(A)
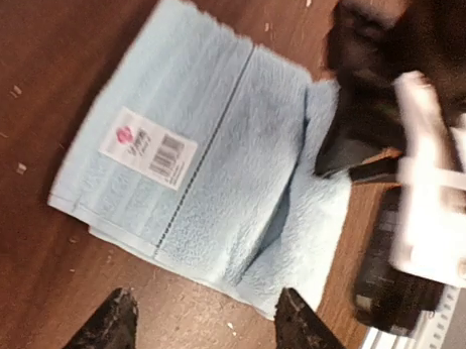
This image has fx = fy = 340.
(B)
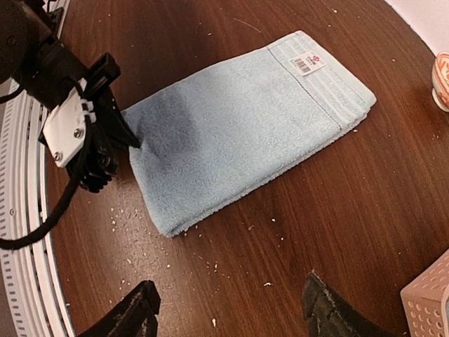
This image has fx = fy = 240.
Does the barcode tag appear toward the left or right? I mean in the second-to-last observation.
left
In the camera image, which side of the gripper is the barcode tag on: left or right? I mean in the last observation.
right
